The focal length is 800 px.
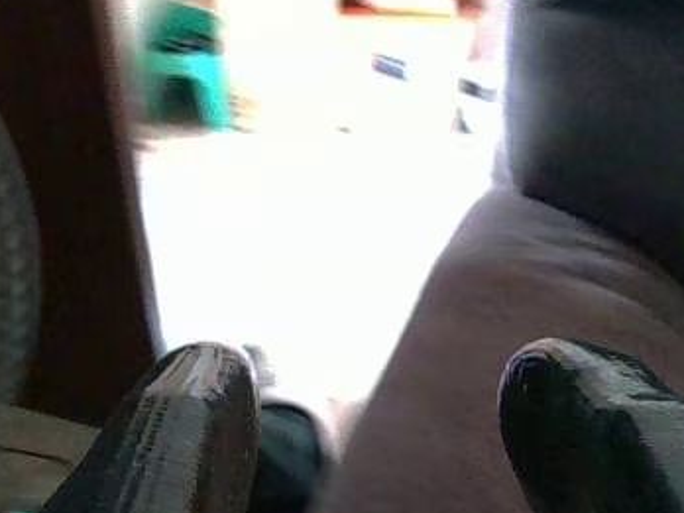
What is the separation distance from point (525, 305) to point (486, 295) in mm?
31

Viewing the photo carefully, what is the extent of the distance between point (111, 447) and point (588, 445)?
46 millimetres

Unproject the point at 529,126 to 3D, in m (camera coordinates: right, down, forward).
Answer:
(0.178, -0.122, 0.767)

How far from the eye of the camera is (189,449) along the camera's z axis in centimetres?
6.9

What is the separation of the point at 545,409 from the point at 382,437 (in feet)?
1.22

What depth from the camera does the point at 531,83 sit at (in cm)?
76.4

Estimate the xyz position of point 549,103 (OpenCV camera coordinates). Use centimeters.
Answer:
(19.2, -14.1, 75.1)

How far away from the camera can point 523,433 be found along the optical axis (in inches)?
4.08

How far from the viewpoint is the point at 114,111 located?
1.01 metres

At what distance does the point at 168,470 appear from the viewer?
0.07 m

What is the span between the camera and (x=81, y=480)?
0.07 meters

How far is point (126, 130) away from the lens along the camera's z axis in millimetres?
1030

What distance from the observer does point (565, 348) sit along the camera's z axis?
9.5 cm

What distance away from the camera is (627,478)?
6.8cm

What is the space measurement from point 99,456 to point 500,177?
0.77 m

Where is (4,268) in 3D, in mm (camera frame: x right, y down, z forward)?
(-154, 6, 358)

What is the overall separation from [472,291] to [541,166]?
0.688 feet
